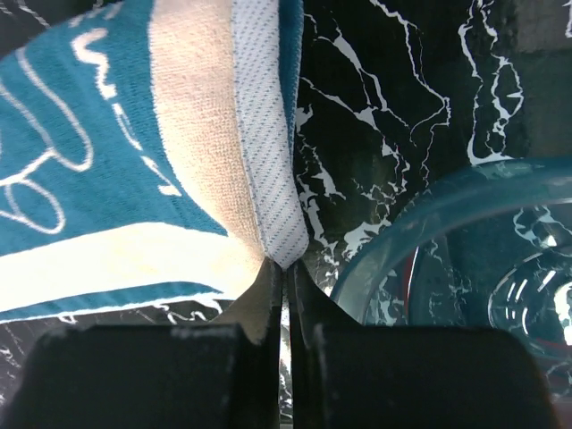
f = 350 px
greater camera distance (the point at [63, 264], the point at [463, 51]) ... the point at [63, 264]
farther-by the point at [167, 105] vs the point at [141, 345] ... 120 mm
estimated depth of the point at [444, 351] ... 33 mm
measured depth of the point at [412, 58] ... 152 mm
